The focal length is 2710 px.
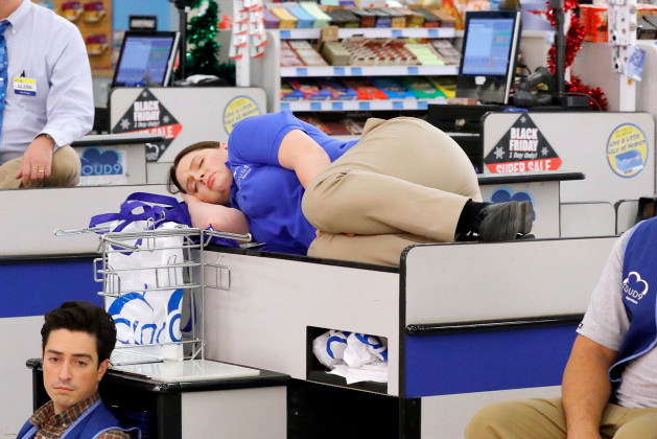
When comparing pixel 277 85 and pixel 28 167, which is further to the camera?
pixel 277 85

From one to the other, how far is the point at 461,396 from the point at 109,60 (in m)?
20.5

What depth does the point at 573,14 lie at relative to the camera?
13434mm

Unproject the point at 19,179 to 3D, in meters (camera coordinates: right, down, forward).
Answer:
(-1.00, -0.13, 8.77)

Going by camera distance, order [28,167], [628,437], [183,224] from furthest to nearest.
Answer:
1. [28,167]
2. [183,224]
3. [628,437]

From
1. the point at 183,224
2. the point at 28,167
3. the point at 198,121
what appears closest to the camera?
the point at 183,224

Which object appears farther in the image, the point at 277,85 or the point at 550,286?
the point at 277,85

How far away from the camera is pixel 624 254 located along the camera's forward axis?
18.0 feet

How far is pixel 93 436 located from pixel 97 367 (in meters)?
0.25

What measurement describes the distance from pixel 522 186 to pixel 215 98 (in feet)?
15.1

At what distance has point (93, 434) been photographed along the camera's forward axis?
19.6 ft

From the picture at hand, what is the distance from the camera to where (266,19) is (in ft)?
54.6

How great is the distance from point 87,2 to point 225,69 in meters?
9.66

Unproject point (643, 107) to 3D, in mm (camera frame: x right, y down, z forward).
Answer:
(1559, -555, 13387)

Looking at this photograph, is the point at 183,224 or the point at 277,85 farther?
the point at 277,85

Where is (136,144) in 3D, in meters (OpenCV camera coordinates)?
(-0.99, -0.38, 13.97)

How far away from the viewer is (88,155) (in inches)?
535

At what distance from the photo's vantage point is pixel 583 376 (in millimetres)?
5451

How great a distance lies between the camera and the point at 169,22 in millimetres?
27026

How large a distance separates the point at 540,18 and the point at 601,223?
4982 millimetres

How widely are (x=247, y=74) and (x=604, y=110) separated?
9.60ft

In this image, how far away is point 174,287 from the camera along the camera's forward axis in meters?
6.64

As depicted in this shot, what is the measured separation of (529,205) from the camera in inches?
245
